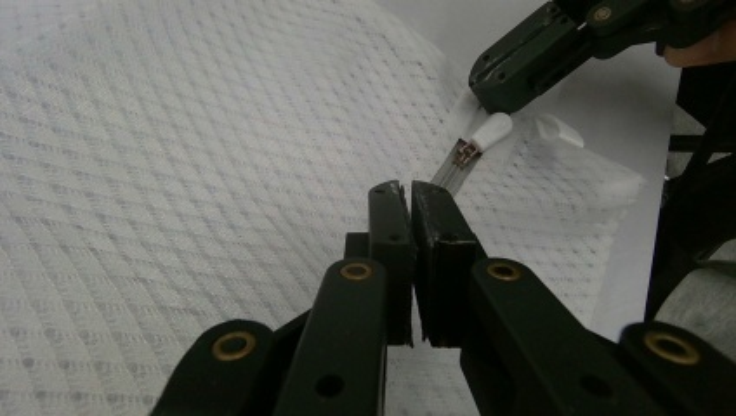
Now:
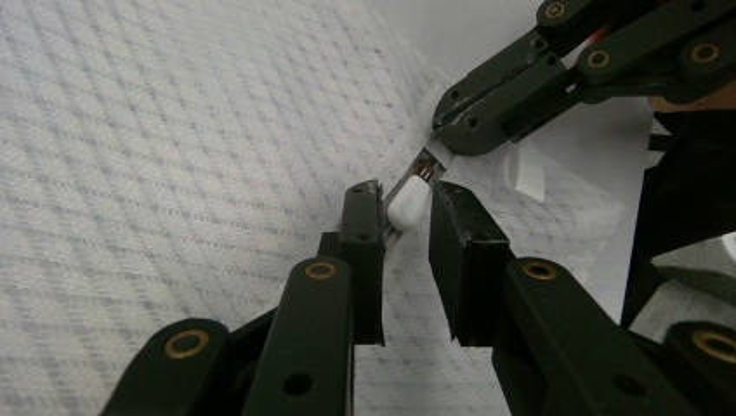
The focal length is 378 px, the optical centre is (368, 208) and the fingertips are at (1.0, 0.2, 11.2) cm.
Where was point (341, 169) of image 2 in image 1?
[396, 158]
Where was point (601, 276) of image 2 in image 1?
[627, 239]
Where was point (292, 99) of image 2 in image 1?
[356, 106]
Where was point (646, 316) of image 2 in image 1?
[678, 295]
